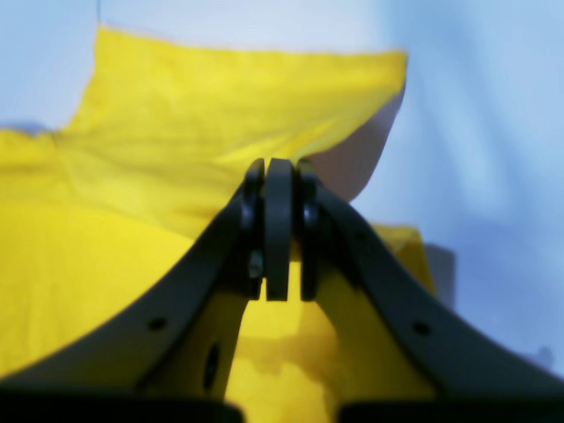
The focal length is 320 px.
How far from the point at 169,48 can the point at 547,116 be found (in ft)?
0.724

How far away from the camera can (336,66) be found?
186 mm

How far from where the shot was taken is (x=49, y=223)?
0.209 m

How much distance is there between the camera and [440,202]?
0.565ft

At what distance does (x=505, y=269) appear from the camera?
165 millimetres

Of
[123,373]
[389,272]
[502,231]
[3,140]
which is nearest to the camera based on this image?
[123,373]

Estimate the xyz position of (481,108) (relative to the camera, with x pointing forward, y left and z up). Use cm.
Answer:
(16.9, -10.6, 5.5)

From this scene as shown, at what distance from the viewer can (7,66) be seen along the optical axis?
23.3 centimetres

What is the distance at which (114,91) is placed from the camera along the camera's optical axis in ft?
0.708

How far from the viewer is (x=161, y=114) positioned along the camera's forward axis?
0.210 meters

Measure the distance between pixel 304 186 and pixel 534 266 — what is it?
0.144 meters

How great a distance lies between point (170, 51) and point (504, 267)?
0.234 metres

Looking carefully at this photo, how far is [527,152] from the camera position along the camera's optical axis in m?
0.163

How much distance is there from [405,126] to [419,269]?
79 millimetres

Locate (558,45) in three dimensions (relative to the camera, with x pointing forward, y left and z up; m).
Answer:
(0.161, -0.142, 0.085)

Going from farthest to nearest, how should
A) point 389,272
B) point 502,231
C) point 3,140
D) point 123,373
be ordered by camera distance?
point 3,140 → point 502,231 → point 389,272 → point 123,373

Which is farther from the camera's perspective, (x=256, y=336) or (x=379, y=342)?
(x=256, y=336)

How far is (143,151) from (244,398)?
0.542 ft

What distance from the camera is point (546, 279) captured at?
0.161m

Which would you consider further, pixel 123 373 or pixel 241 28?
pixel 241 28

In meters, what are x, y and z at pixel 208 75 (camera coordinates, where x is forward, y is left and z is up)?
(0.204, 0.046, 0.086)

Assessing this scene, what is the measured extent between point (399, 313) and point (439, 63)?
0.542 feet

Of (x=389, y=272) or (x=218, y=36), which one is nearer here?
(x=389, y=272)
